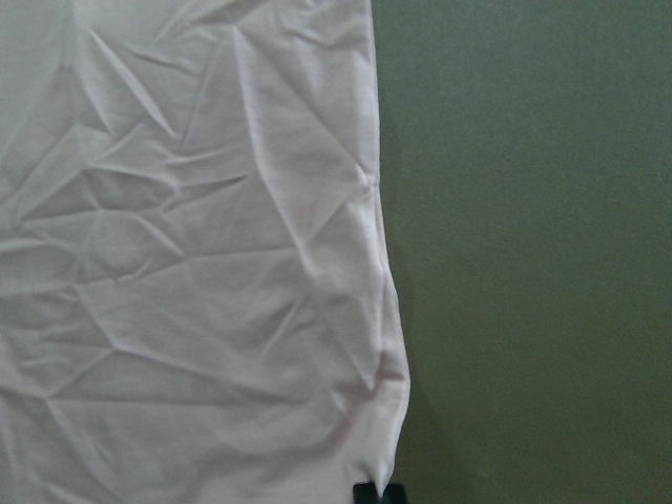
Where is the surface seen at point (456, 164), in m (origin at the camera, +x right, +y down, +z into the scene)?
(0.041, -0.030, 0.168)

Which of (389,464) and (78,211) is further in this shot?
(78,211)

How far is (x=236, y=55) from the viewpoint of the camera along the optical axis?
0.178 m

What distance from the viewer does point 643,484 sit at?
0.155 metres

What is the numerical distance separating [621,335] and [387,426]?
8.2 centimetres

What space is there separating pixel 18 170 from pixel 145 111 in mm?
54

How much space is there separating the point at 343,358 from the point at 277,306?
0.029 m

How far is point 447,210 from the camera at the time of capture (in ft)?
0.549

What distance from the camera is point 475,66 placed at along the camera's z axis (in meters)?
0.170

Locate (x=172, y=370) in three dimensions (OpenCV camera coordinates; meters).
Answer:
(-0.058, 0.042, 0.171)

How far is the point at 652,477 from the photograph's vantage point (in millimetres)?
155

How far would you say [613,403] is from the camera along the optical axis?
0.157m

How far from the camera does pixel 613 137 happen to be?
16.4 cm

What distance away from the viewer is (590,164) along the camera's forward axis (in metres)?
0.164

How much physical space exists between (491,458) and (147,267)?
0.135 metres

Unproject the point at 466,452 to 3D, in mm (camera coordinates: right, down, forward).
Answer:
(43, 67, 160)

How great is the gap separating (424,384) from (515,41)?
123 millimetres

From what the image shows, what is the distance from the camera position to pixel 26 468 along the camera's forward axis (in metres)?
0.173

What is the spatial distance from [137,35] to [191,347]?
0.118 m
